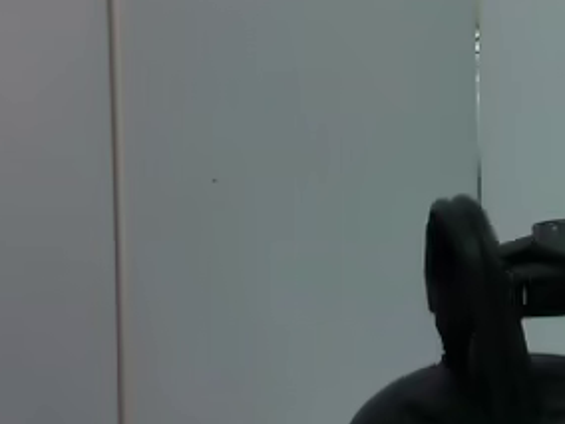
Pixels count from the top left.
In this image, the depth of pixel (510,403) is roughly 16 in.
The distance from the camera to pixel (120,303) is 25 in.
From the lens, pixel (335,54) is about 31 in away.
